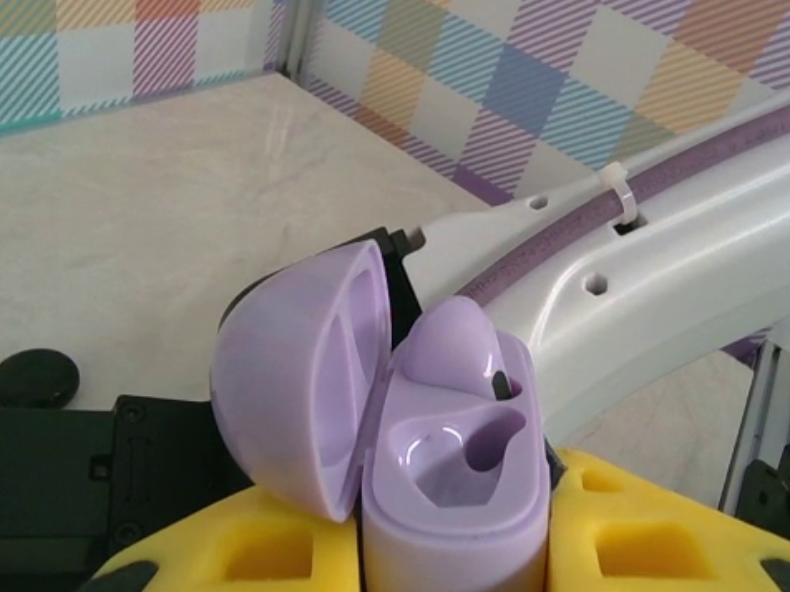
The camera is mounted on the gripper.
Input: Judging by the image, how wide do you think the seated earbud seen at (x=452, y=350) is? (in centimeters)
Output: Roughly 1.3 cm.
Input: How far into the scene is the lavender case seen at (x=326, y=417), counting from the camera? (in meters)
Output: Roughly 0.067 m.
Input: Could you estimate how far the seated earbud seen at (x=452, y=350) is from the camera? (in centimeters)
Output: Roughly 8.5 cm.
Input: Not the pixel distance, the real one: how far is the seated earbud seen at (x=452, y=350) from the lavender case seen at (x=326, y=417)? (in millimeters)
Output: Roughly 23 mm.
